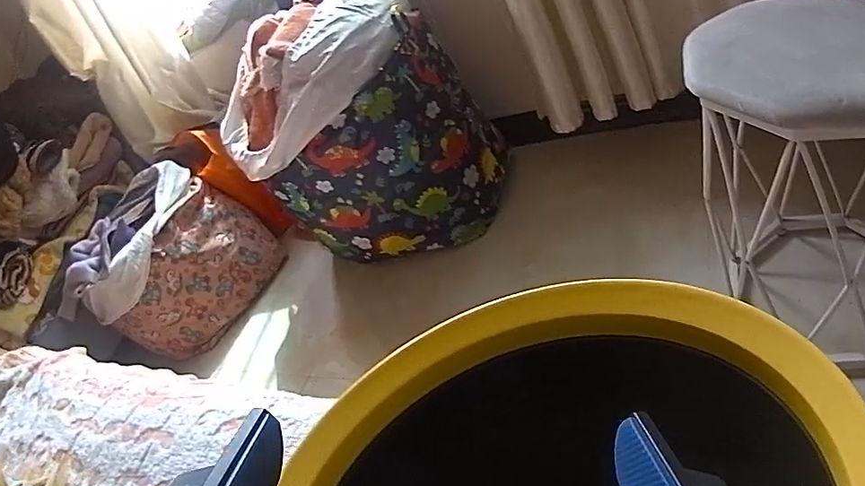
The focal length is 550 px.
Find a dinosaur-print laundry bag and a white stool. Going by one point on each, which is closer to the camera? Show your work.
Dinosaur-print laundry bag: at (406, 170), depth: about 112.3 cm
White stool: at (809, 70), depth: about 45.6 cm
Depths: 45.6 < 112.3
Closer to the camera: white stool
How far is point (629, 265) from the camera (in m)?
1.005
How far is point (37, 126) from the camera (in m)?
1.415
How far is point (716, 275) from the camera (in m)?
0.895
